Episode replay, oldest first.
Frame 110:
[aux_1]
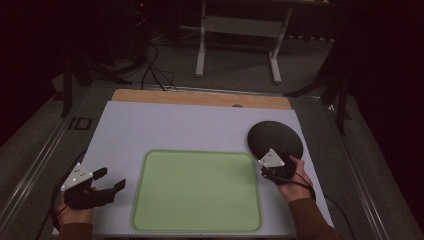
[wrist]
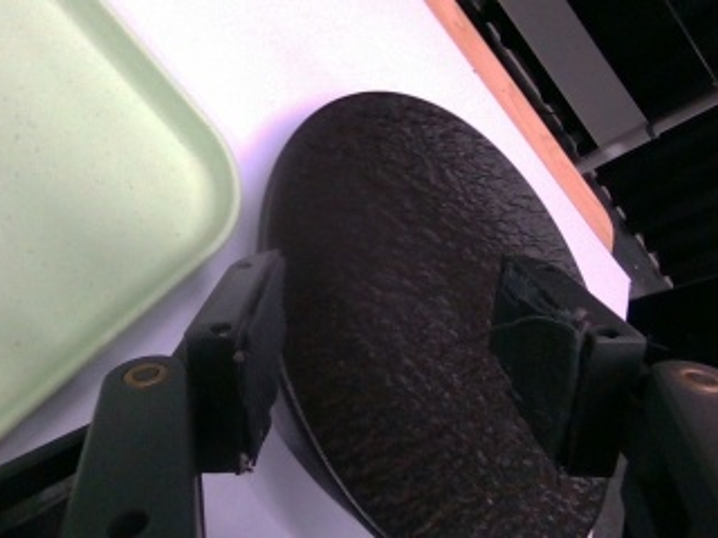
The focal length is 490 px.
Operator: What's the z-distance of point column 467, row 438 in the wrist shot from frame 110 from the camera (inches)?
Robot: 7.7in
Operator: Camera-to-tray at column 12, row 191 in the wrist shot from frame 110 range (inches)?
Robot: 5.2in
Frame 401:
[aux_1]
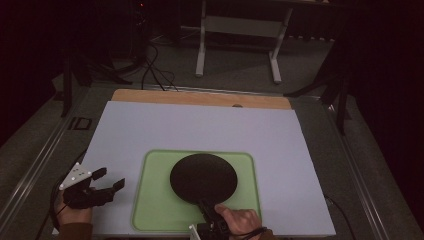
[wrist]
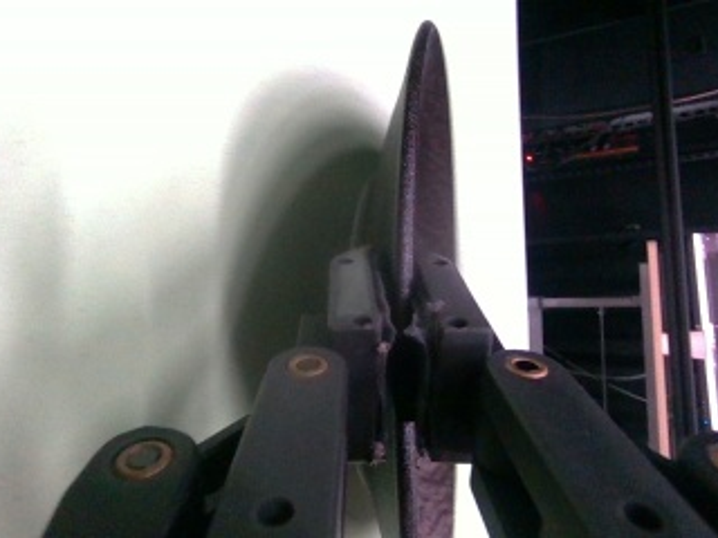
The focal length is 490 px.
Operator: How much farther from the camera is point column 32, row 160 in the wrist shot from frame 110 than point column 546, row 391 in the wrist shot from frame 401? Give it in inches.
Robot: 2.7in
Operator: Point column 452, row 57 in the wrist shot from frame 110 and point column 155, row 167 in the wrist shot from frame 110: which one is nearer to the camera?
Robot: point column 155, row 167 in the wrist shot from frame 110
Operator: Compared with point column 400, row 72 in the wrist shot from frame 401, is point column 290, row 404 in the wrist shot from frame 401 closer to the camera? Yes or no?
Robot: yes
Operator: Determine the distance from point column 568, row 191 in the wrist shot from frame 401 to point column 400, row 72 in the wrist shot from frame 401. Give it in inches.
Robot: 71.2in
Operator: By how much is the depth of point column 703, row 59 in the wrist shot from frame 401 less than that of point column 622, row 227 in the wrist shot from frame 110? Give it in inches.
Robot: 22.7in
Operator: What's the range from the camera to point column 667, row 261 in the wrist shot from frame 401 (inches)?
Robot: 49.1in
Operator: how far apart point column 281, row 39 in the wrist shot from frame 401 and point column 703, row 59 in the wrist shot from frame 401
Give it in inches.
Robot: 72.1in
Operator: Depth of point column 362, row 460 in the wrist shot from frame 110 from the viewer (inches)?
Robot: 6.2in
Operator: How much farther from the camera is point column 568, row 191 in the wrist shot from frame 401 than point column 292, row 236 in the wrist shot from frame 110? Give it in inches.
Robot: 67.6in
